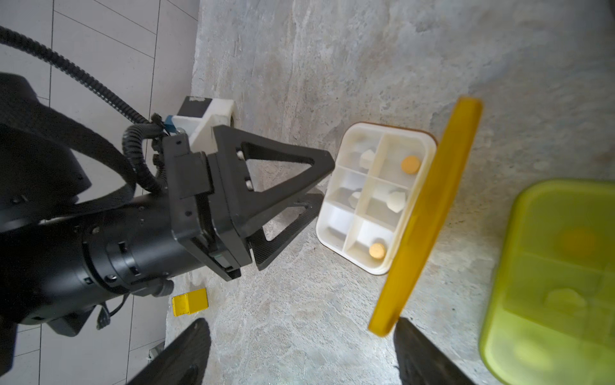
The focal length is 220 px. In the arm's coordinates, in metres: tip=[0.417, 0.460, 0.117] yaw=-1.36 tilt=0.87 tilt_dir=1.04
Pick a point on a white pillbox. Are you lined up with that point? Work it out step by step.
White pillbox: at (372, 196)
Going straight down, the gripper lands at: (381, 282)
Gap right in the picture ~ 0.000 m
Gap up in the picture ~ 0.060 m
Picture right, in the arm's axes = (cos(yaw), sin(yaw)) = (cos(-1.36), sin(-1.36)) = (0.209, -0.978)
Picture up, in the arm's axes = (-sin(yaw), cos(yaw)) = (0.978, 0.209)
Move = gap right * picture right + gap up * picture up = 0.000 * (0.209, -0.978) + 0.060 * (0.978, 0.209) = (0.059, 0.013) m
Target = tip + move = (0.417, 0.460) + (0.059, 0.013) = (0.476, 0.473) m
Distance to move = sqrt(0.059**2 + 0.013**2) = 0.060 m
Lined up (within 0.02 m)? 0.060 >= 0.02, so no
